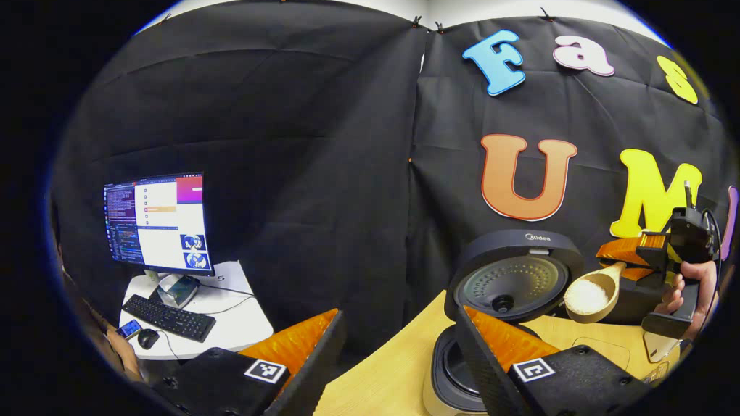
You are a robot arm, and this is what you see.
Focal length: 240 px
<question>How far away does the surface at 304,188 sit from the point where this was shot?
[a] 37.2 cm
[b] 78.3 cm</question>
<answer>[b] 78.3 cm</answer>
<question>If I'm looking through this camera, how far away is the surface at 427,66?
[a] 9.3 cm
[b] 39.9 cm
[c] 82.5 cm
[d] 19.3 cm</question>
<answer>[c] 82.5 cm</answer>
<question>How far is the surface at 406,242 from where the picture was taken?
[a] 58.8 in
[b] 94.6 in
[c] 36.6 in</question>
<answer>[c] 36.6 in</answer>
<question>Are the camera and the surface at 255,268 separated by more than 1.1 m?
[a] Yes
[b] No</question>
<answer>[b] No</answer>
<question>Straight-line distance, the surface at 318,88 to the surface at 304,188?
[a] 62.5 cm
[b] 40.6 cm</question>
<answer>[b] 40.6 cm</answer>
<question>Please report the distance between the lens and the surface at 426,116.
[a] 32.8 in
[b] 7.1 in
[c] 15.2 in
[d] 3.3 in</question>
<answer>[a] 32.8 in</answer>
